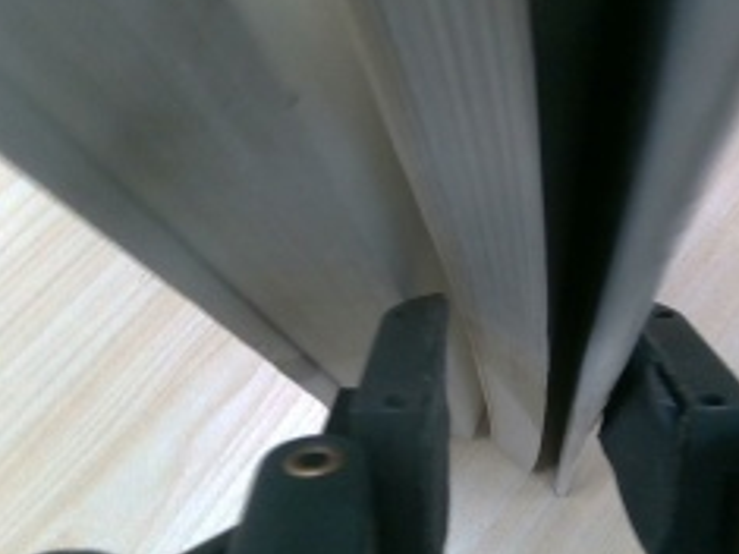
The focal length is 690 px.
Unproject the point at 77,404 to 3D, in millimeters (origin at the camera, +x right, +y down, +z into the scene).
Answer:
(-100, 45, 250)

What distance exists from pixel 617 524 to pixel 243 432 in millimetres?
124

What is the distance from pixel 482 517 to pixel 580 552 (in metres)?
0.03

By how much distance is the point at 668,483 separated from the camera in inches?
2.93

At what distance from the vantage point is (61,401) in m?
0.25

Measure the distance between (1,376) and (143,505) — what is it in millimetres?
75

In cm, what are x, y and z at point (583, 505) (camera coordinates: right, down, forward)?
(6.5, 7.0, 19.9)

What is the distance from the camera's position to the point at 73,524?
0.23 metres

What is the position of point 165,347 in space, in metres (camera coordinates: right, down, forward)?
(-0.071, 0.025, 0.252)

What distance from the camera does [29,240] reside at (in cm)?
28.3

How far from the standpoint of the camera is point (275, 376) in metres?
0.24

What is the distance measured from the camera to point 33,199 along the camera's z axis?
0.29m

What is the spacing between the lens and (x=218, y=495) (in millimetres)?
226

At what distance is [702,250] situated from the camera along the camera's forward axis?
221 mm

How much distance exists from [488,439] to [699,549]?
142mm

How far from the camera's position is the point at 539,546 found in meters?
0.20
